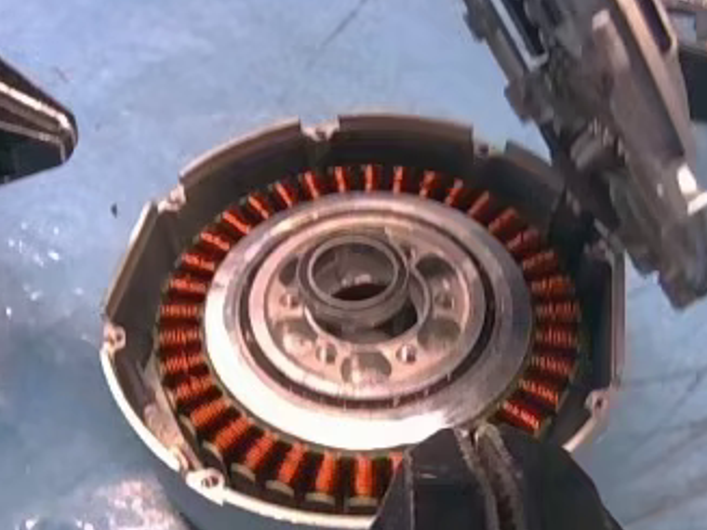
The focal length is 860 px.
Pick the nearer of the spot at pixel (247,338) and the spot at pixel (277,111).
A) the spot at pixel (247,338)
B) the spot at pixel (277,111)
A)
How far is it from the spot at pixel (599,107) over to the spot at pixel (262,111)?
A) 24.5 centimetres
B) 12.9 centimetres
B)
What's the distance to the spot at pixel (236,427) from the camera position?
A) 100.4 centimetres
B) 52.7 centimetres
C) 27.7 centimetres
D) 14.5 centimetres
D)
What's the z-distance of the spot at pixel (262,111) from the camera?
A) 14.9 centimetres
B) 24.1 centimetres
B)
